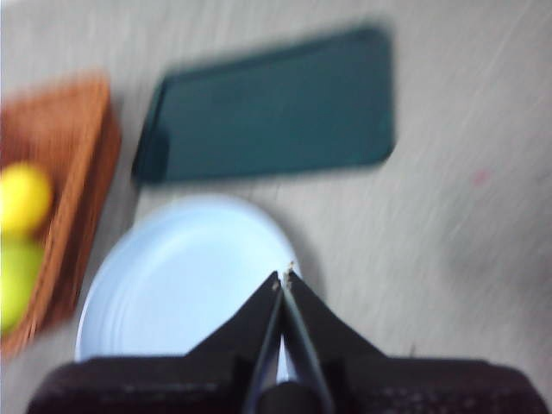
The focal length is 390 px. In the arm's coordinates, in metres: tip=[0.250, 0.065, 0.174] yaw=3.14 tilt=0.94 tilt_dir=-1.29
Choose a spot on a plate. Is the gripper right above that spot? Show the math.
Plate: at (185, 269)
Going straight down, the gripper lands at: (371, 367)
Offset right in the picture ≈ -0.153 m
Offset up in the picture ≈ 0.086 m
Picture right, in the arm's axes = (cos(yaw), sin(yaw)) = (cos(3.14), sin(3.14)) = (-1.000, 0.002)
Picture up, in the arm's axes = (-sin(yaw), cos(yaw)) = (-0.002, -1.000)
Move = offset right × picture right + offset up × picture up = -0.153 × (-1.000, 0.002) + 0.086 × (-0.002, -1.000) = (0.153, -0.086) m
Target = tip + move = (0.250, 0.065) + (0.153, -0.086) = (0.403, -0.021) m
Distance to move = √(0.153² + (-0.086)²) = 0.176 m
Lined up (within 0.02 m)? 0.176 ≥ 0.02, so no
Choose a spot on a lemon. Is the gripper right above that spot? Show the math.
Lemon: at (26, 187)
Going straight down, the gripper lands at: (371, 367)
Offset right in the picture ≈ -0.326 m
Offset up in the picture ≈ 0.179 m
Picture right, in the arm's axes = (cos(yaw), sin(yaw)) = (cos(3.14), sin(3.14)) = (-1.000, 0.002)
Picture up, in the arm's axes = (-sin(yaw), cos(yaw)) = (-0.002, -1.000)
Move = offset right × picture right + offset up × picture up = -0.326 × (-1.000, 0.002) + 0.179 × (-0.002, -1.000) = (0.326, -0.180) m
Target = tip + move = (0.250, 0.065) + (0.326, -0.180) = (0.576, -0.115) m
Distance to move = √(0.326² + (-0.180)²) = 0.372 m
Lined up (within 0.02 m)? 0.372 ≥ 0.02, so no
